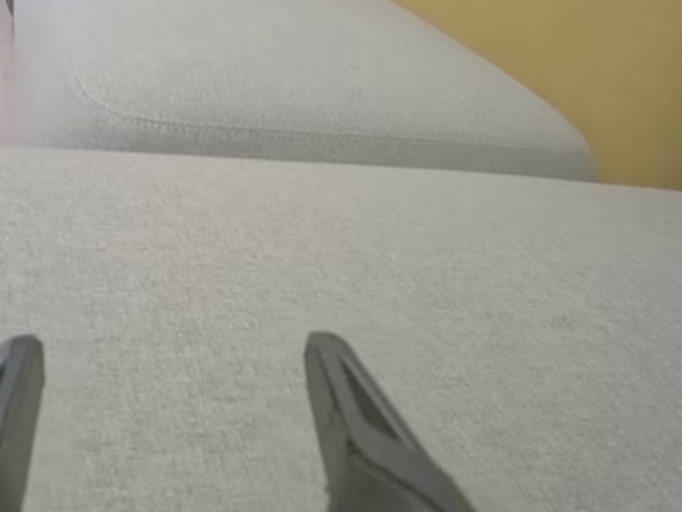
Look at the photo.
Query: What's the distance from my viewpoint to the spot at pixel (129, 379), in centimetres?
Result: I'd estimate 20.5 centimeters.
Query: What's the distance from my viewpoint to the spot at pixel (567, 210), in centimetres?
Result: I'd estimate 45.6 centimeters.
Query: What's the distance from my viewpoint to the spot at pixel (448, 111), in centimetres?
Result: I'd estimate 67.6 centimeters.
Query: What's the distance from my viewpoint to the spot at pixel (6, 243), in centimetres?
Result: I'd estimate 24.8 centimeters.
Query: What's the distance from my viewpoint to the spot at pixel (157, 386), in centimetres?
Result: I'd estimate 20.6 centimeters.
